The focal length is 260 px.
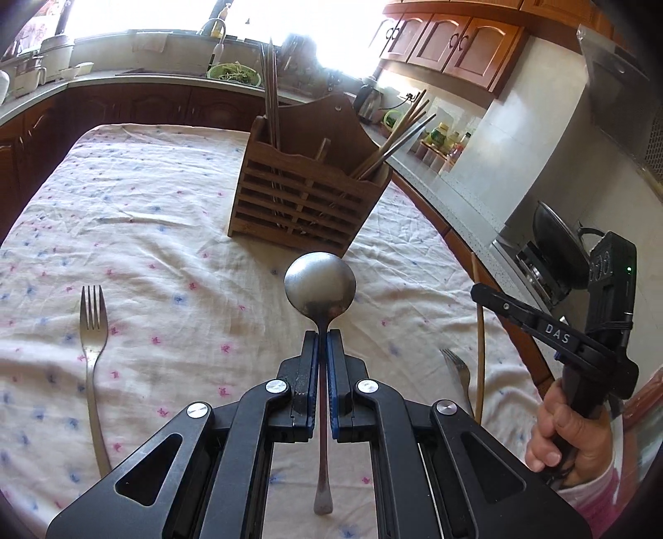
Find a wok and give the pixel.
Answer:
[555, 245]

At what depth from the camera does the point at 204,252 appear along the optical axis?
0.811ft

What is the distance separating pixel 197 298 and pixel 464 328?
1.175 ft

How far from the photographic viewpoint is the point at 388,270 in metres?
0.360

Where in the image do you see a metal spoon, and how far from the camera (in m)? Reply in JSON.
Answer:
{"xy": [320, 284], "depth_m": 0.135}

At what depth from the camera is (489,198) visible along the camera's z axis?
75.6 cm

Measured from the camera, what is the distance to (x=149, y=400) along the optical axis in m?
0.132

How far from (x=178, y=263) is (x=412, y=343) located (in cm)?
26.6

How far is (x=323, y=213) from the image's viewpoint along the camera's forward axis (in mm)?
273

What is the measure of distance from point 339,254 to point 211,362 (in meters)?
0.193

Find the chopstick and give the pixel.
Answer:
(480, 331)

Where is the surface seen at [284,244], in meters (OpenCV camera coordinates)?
(-0.040, -0.032, 0.296)

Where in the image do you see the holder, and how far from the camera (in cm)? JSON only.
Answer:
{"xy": [306, 203], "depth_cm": 25.9}

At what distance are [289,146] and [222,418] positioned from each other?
10.86 inches

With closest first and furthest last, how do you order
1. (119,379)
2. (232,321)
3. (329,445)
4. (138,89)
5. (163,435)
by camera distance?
1. (163,435)
2. (119,379)
3. (329,445)
4. (232,321)
5. (138,89)

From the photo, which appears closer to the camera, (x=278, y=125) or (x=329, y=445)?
(x=329, y=445)

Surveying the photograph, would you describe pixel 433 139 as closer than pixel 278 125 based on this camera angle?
No

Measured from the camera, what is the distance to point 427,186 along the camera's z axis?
667 millimetres

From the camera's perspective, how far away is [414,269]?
394 millimetres

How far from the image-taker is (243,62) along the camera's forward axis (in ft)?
3.717

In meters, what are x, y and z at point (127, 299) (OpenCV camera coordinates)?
(-0.162, 0.024, 0.172)
